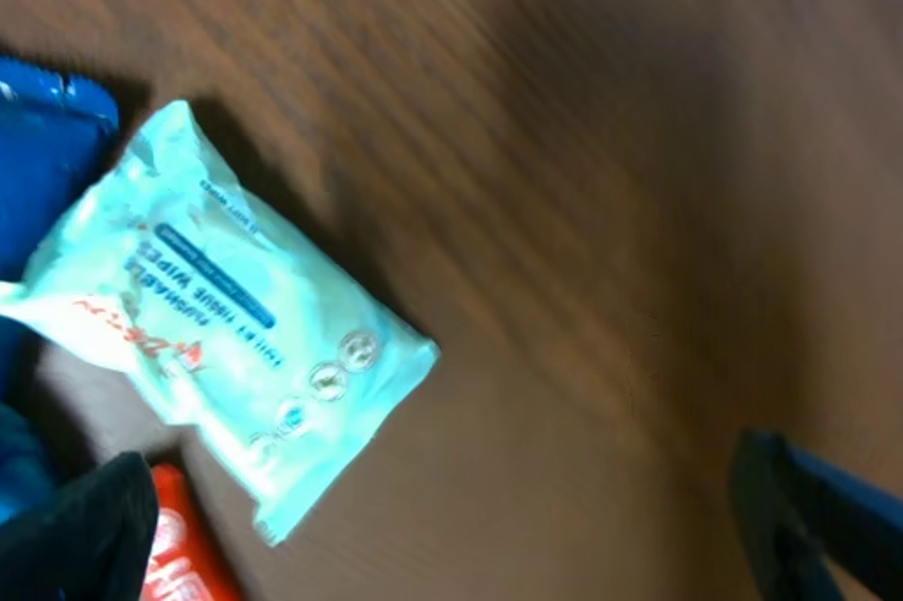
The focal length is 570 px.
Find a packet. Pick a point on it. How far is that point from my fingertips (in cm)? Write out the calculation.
Where the fingertips would meet: at (425, 491), depth ≈ 9.5 cm
Packet: at (182, 289), depth ≈ 16.7 cm
Forward = object depth − fingertip depth = 16.7 − 9.5 = 7.2 cm
Right of the fingertips ≈ -7.1 cm
Down from the fingertips ≈ -3.2 cm
Total distance = √(forward² + right² + down²) = √(7.2² + (-7.1)² + (-3.2)²) = 10.6 cm
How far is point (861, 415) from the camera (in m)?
0.294
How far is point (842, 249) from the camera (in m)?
0.280
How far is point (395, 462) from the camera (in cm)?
22.6
